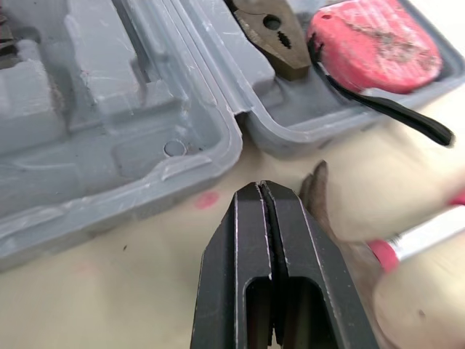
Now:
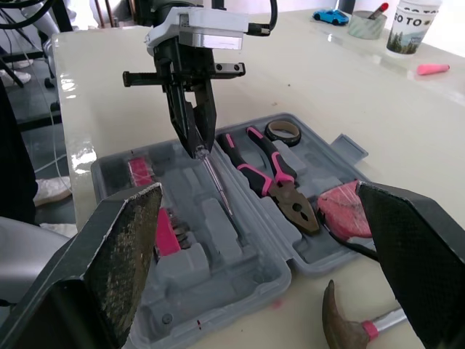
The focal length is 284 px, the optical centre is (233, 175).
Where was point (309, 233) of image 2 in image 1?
[289, 75]
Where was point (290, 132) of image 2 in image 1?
out of view
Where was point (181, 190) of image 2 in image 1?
out of view
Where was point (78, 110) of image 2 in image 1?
out of view
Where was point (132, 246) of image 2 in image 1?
on the gripper
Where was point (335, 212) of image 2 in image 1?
[345, 39]
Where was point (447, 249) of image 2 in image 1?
on the gripper
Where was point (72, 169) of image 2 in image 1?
out of view
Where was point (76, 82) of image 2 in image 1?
out of view
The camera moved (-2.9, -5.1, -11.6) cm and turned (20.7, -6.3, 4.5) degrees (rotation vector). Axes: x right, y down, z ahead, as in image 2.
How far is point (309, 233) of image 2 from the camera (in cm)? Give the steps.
In image 1: (289, 75)
Lens distortion: small
With the camera's turn undone = (289, 75) rotated by (-20.7, 6.3, -4.5) degrees = (314, 175)
Shift in y = 175 - 233 = -58 px
Pixels from centre = 175 - 175 = 0 px
Depth = (focal length * move down - pixels from centre * move ahead) / shift = (284 * (-5.1) - 0 * (-11.6)) / (-58) = (-1448.4 - 0) / (-58) = -1448.4 / (-58) = 25.0 cm
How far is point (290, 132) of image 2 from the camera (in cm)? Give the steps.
In image 1: out of view, so can't triangulate
Estimated depth ~ 34.9 cm
